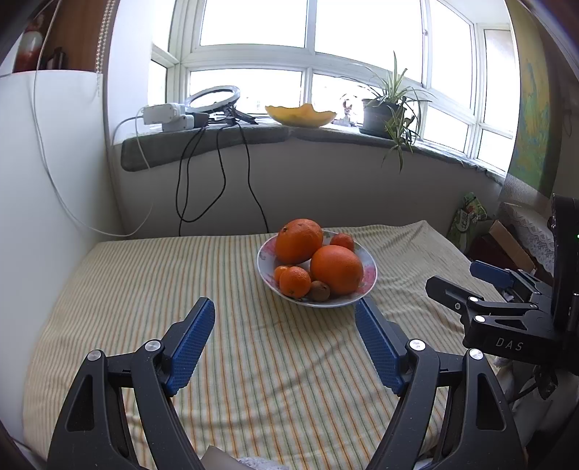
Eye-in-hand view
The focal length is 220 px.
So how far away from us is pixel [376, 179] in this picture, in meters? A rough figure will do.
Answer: 0.59 m
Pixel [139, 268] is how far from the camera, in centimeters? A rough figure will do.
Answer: 31 cm
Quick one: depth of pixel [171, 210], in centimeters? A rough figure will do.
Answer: 51 cm
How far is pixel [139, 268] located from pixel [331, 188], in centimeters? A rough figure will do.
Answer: 49 cm
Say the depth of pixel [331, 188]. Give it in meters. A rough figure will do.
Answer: 0.58 m
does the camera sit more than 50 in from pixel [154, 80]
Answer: no
